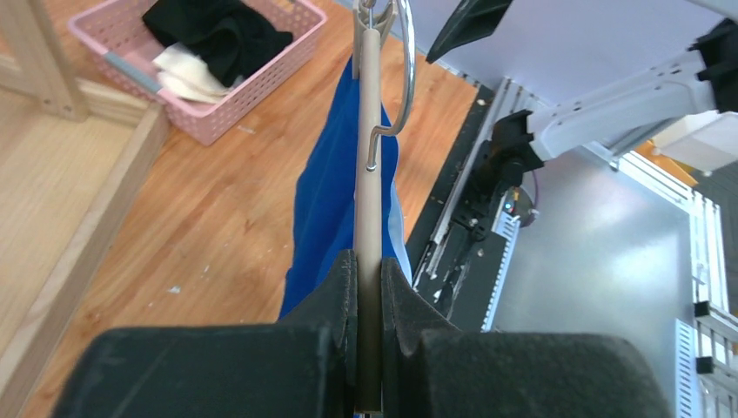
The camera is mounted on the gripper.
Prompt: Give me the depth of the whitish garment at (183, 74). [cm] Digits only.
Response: 52.8

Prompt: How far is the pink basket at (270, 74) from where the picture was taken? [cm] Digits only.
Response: 55.2

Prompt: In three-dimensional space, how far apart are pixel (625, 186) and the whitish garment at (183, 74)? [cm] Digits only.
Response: 85.5

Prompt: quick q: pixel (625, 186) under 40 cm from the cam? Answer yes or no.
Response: no

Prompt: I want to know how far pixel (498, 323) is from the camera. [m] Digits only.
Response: 0.562

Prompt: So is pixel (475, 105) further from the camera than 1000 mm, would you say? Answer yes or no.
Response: no

